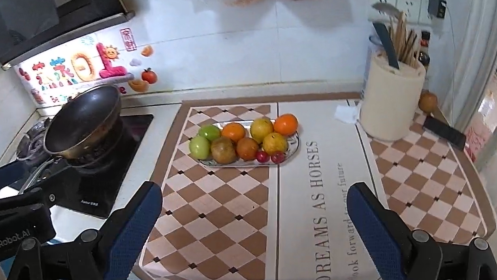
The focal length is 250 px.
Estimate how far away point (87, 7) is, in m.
0.510
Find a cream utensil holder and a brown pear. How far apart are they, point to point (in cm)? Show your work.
Cream utensil holder: at (392, 101), depth ≈ 51.9 cm
Brown pear: at (224, 150), depth ≈ 56.4 cm
Difference in the image plane ≈ 41.7 cm
Depth difference = 56.4 − 51.9 = 4.5 cm
Straight-line distance = √(difference in the image plane² + depth difference²) = √(41.7² + 4.5²) = 41.9 cm
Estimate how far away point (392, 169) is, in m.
0.525
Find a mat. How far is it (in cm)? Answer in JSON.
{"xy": [240, 204], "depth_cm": 51.7}
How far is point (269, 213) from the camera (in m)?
0.492
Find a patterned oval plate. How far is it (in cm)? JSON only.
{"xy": [297, 145], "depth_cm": 59.2}
